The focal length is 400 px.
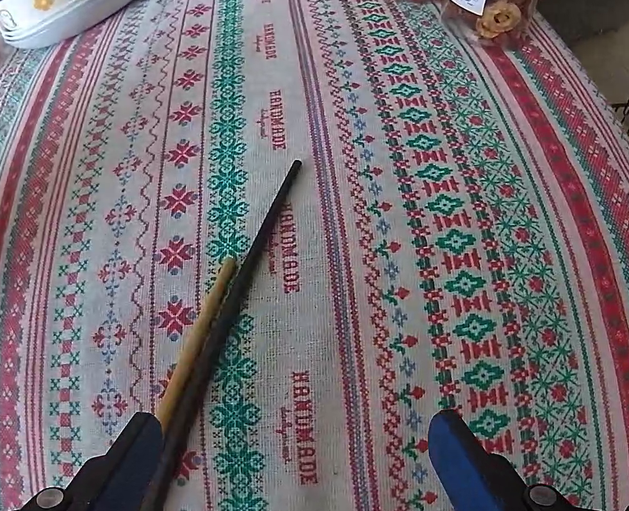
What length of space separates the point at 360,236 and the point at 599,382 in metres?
0.116

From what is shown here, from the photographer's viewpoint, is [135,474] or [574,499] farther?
[574,499]

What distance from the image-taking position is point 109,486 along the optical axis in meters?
0.066

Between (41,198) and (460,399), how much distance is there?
23.4cm

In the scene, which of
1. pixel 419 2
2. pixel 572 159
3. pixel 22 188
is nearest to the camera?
pixel 572 159

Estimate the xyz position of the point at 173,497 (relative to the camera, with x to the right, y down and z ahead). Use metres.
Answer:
(-0.052, 0.088, 0.119)

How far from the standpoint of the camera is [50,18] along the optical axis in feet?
0.715

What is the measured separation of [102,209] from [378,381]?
153 millimetres

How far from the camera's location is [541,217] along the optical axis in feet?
0.505

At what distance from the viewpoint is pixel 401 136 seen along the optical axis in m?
0.178

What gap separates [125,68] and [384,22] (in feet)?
0.558

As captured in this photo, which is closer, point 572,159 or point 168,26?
point 572,159

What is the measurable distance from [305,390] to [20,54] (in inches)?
15.82

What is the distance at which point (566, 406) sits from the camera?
12.0 cm

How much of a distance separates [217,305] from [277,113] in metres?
0.101

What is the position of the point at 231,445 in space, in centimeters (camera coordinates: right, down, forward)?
(-3.0, 6.7, 12.7)

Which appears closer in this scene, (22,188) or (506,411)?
(506,411)

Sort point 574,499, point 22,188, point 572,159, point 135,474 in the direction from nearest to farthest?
point 135,474 → point 574,499 → point 572,159 → point 22,188

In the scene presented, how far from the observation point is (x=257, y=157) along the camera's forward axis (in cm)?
17.9

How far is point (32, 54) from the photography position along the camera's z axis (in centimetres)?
26.4

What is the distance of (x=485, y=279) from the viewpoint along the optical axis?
145 millimetres

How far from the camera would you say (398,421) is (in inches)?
4.93

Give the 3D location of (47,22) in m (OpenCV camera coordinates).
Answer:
(-0.205, -0.197, 0.220)
